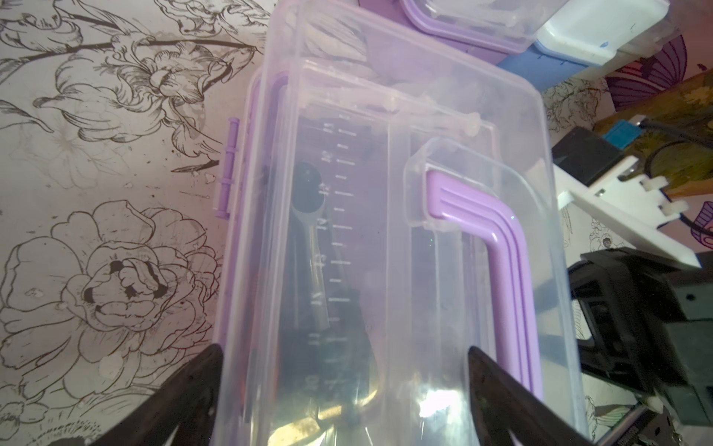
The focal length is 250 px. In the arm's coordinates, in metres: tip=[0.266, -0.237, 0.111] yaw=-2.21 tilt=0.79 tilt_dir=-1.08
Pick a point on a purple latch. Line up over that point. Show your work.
Purple latch: pixel (459, 203)
Going straight down, the gripper lands at: (289, 321)
Offset right in the picture ≈ 0.047 m
Offset up in the picture ≈ 0.059 m
Picture right, in the arm's axes = (cos(yaw), sin(yaw)) = (cos(-2.21), sin(-2.21)) = (-0.597, -0.803)
Picture up, in the arm's axes = (-sin(yaw), cos(yaw)) = (0.803, -0.597)
Move = offset right × picture right + offset up × picture up = 0.047 × (-0.597, -0.803) + 0.059 × (0.803, -0.597) = (0.019, -0.073) m
Target = tip + move = (0.266, -0.237) + (0.019, -0.073) = (0.285, -0.310) m
Distance to move = √(0.019² + (-0.073)²) = 0.075 m
Lined up to begin with (within 0.02 m)? 0.075 ≥ 0.02, so no
